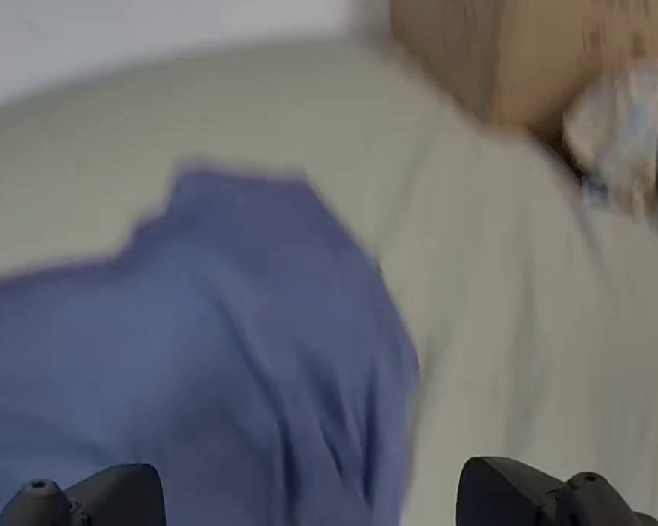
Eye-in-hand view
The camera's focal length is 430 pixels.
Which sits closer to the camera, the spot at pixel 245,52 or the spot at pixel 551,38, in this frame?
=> The spot at pixel 551,38.
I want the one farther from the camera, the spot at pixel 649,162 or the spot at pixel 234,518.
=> The spot at pixel 649,162.
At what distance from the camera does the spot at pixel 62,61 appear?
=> ~35.7 inches.
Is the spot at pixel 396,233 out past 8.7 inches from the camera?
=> Yes.
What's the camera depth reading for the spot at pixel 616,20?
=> ~17.3 inches.
